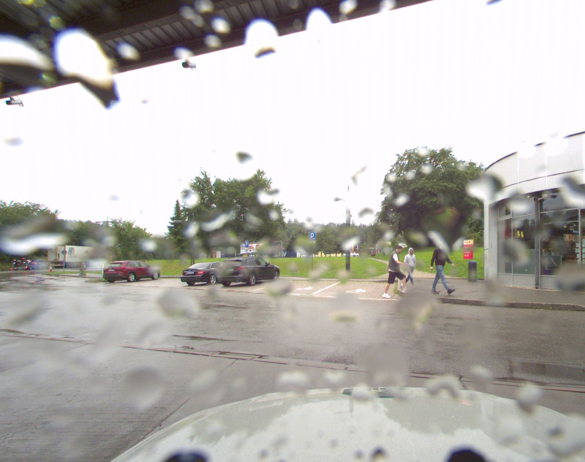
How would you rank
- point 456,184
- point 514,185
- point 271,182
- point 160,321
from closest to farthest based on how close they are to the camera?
point 160,321, point 514,185, point 456,184, point 271,182

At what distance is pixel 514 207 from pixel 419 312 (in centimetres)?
1047

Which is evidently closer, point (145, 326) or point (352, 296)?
point (145, 326)

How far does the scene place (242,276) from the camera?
20724 millimetres

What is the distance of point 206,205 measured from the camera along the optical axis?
59376mm

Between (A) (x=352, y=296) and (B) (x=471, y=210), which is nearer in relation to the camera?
(A) (x=352, y=296)

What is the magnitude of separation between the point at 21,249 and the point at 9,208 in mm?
12025

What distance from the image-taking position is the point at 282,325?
8.00m

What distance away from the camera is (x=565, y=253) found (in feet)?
48.2

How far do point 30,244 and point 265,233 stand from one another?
38580 mm

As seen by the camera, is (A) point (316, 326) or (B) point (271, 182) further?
(B) point (271, 182)

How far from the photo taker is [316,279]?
2245 cm

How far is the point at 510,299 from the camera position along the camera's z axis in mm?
9120

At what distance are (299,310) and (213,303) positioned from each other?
12.3 feet

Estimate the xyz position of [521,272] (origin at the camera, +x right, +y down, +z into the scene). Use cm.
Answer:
(929, 162, 1305)

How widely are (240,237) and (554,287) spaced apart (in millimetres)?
56284

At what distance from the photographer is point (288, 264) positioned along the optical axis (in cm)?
3189

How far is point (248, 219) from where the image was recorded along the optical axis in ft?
174

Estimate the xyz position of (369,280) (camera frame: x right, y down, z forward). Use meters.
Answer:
(4.37, 2.72, 19.60)

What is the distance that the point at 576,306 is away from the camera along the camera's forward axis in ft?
25.9

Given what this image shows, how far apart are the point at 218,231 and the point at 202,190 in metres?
7.44

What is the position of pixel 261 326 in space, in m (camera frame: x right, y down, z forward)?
(-0.64, 2.10, 8.21)

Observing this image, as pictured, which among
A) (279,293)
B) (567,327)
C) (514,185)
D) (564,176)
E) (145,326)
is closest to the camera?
(567,327)
